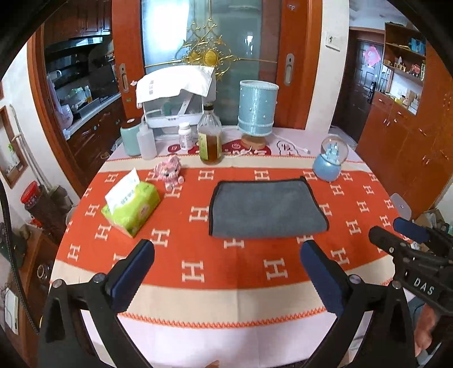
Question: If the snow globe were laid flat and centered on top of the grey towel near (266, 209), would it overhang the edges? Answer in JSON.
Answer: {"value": "no"}

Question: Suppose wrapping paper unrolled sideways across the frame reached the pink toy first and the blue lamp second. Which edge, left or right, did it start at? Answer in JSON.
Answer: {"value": "left"}

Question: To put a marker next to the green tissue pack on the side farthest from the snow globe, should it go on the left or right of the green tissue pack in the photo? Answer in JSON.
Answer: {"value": "left"}

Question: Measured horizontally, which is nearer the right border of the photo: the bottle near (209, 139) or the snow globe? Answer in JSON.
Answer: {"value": "the snow globe"}

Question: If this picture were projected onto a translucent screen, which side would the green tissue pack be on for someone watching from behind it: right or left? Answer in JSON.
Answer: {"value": "right"}

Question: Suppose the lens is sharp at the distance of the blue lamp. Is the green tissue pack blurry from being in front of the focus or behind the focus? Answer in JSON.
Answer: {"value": "in front of the focus"}

